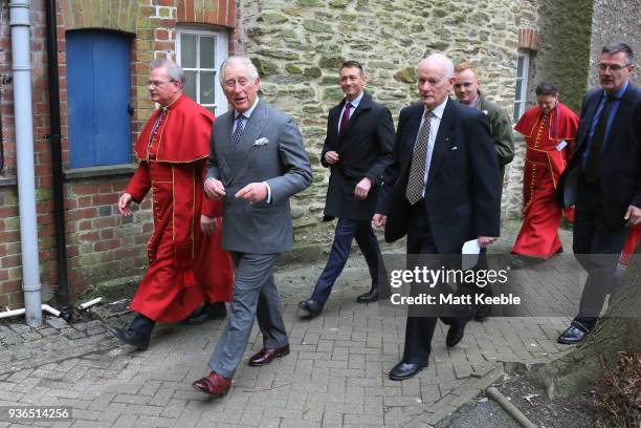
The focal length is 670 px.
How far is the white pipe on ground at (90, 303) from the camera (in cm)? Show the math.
Edges: (77, 308), (102, 298)
True size ~ 21.3 cm
Size in the image = sqrt((102 - 77)**2 + (308 - 298)**2) = 27 px
Distance = focal length * true size / size in the image = 670 * 21.3 / 27 = 528.6 cm
